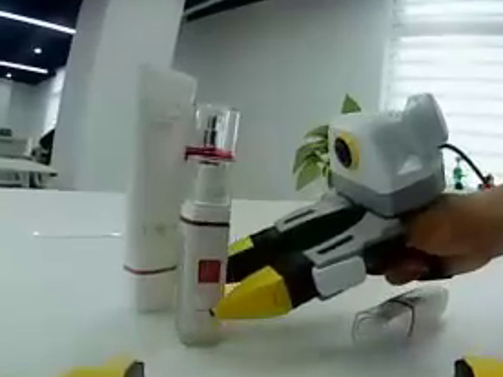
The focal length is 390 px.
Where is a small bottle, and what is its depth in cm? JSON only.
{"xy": [197, 303], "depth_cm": 22.6}
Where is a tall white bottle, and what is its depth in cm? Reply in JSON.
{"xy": [164, 90], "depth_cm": 26.5}
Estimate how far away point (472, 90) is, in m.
2.344
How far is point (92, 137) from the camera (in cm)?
259.2
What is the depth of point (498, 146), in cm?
223.9
